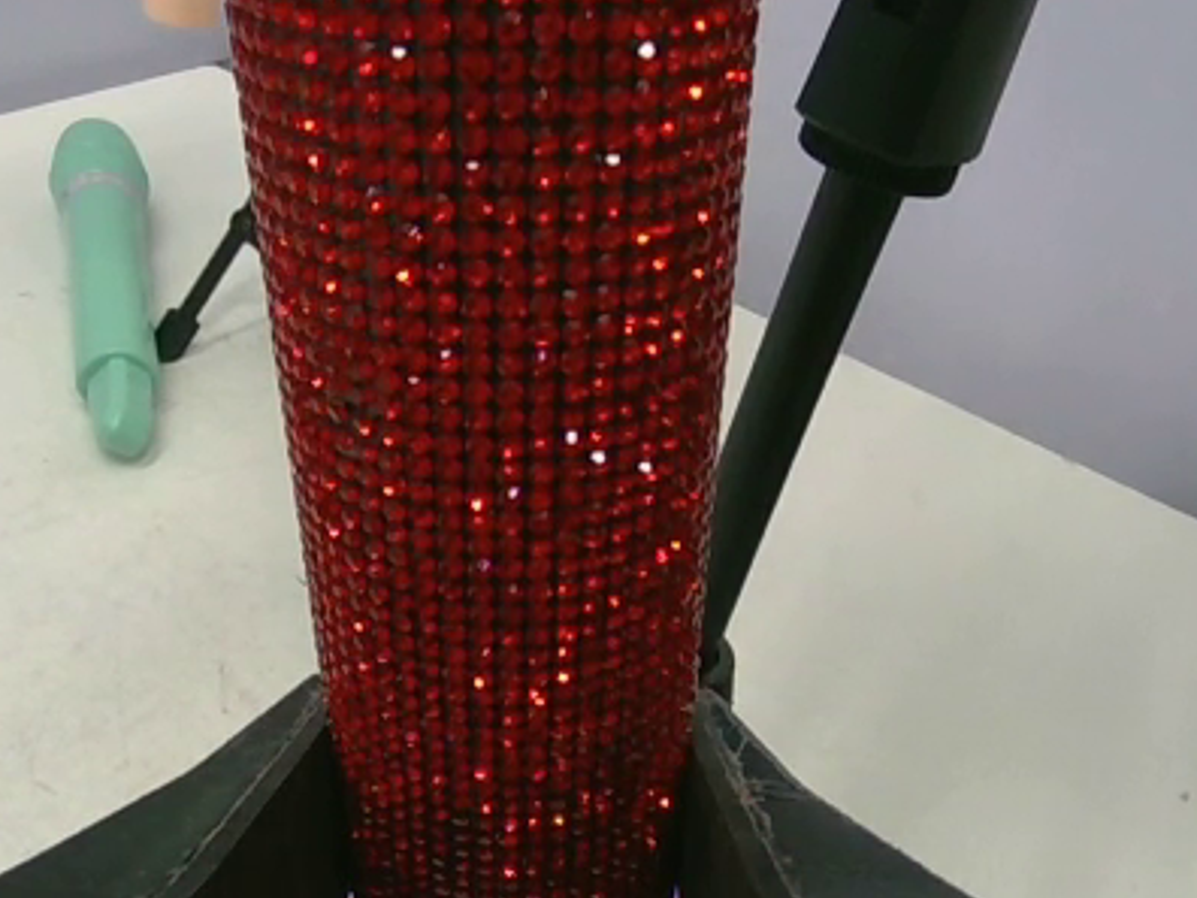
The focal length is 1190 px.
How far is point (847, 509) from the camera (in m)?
0.518
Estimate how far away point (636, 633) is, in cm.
10.3
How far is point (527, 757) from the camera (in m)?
0.107
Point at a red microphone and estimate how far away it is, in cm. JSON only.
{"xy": [494, 31], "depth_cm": 7.4}
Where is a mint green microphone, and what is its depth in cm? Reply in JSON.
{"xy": [98, 182], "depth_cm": 54.5}
